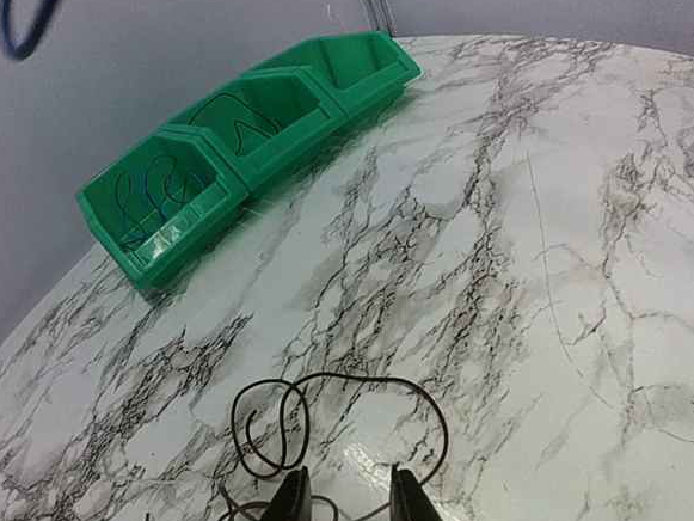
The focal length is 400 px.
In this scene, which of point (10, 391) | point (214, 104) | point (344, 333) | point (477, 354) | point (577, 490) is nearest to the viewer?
point (577, 490)

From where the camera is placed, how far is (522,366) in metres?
0.174

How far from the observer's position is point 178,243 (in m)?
0.298

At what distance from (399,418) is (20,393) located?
0.363m

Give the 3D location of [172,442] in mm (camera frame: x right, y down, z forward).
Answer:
(-102, 106, 204)

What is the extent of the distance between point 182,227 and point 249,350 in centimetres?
12.6

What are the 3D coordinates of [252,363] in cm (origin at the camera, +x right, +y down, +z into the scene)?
(-5.6, 6.1, 22.9)

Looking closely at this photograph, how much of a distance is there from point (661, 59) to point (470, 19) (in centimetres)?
33.4

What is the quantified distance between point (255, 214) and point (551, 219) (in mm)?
241

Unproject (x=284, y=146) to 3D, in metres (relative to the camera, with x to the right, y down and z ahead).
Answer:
(-0.054, -0.100, 0.342)

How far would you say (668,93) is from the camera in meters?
0.294

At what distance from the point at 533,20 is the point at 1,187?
77.4 centimetres

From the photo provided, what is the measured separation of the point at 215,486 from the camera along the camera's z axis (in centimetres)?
17.7

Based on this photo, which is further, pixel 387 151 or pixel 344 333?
pixel 387 151

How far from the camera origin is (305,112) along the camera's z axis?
0.389 meters

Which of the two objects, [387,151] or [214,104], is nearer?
[387,151]

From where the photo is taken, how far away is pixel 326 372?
209 mm

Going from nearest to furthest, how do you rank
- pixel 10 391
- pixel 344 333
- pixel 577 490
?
pixel 577 490 < pixel 344 333 < pixel 10 391

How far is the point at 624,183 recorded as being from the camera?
23.3cm

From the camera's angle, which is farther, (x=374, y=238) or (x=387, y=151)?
(x=387, y=151)

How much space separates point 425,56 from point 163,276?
462mm

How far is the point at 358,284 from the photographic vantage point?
0.248m

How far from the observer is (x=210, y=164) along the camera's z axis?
0.318 metres
